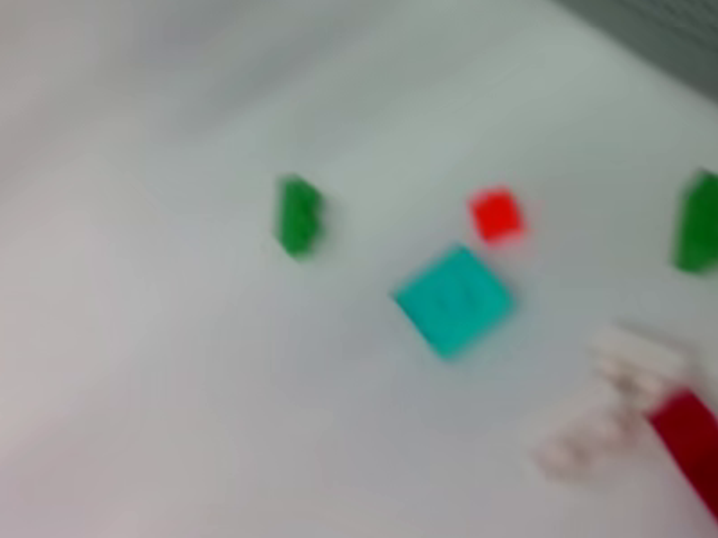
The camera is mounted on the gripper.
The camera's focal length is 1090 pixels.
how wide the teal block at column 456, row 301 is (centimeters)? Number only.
3.2

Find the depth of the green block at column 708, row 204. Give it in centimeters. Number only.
35.9

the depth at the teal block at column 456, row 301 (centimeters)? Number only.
37.6

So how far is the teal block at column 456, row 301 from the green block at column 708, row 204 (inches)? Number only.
3.6

